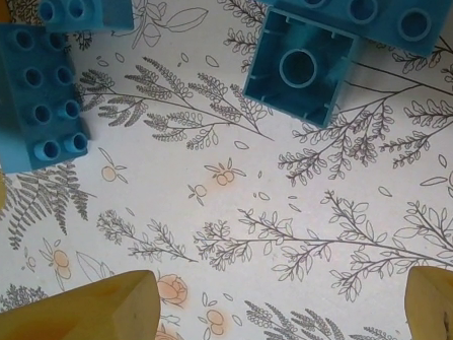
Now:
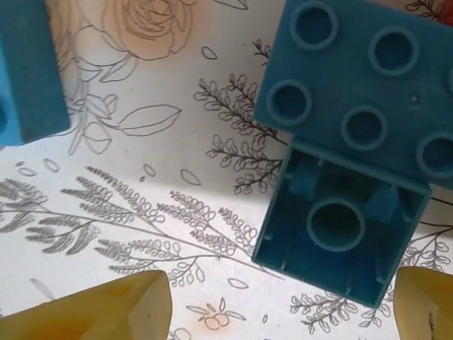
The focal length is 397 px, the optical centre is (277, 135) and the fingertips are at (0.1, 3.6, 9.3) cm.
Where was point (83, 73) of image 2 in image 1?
out of view
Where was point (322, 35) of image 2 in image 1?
out of view
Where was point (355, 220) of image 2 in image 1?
[311, 63]
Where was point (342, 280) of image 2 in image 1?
[301, 109]
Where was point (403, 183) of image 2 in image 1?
[339, 30]
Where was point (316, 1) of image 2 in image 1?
out of view
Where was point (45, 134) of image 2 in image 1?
[117, 27]
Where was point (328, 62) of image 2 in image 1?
out of view
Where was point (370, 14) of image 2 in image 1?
out of view
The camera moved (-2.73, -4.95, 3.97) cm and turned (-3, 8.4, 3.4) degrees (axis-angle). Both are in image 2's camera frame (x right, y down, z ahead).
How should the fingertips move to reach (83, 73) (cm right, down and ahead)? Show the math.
Same point in image 1: out of view, so can't triangulate
Estimated depth ≈ 11.6 cm
Right of the camera = (x - centre x) × depth / focal length = (83 - 277) × 11.6 / 397 = -5.7 cm
Down from the camera = (y - centre y) × depth / focal length = (73 - 135) × 11.6 / 397 = -1.8 cm
Offset = (right, down, depth) - fingertips = (-5.7, -1.8, 11.6) - (0.1, 3.6, 9.3) = (-5.8, -5.4, 2.3) cm
Between the fingers? no
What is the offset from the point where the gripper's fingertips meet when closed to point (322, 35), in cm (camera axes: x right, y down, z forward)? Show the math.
Same point in image 1: out of view, so can't triangulate
Estimated depth ≈ 8.1 cm
Right of the camera = (x - centre x) × depth / focal length = (322 - 277) × 8.1 / 397 = 0.9 cm
Down from the camera = (y - centre y) × depth / focal length = (35 - 135) × 8.1 / 397 = -2.0 cm
Offset = (right, down, depth) - fingertips = (0.9, -2.0, 8.1) - (0.1, 3.6, 9.3) = (0.8, -5.6, -1.2) cm
Between the fingers? no
